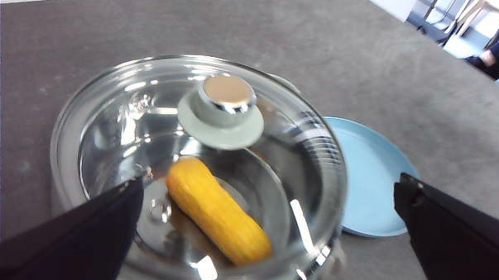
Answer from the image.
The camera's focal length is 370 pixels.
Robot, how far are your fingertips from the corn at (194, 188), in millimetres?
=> About 242 millimetres straight-line.
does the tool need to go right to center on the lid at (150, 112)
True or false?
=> False.
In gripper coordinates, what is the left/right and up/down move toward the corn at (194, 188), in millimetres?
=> Go 73 millimetres to the left and 119 millimetres down.
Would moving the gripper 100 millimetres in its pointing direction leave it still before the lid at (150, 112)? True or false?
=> True.
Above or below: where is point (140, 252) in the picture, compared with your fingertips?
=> Point (140, 252) appears below the fingertips in the picture.
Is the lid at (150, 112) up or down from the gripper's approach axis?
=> In gripper coordinates, the vertical direction toward the lid at (150, 112) is down.
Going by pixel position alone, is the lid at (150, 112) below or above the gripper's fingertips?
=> In the image, the lid at (150, 112) is above the gripper's fingertips.
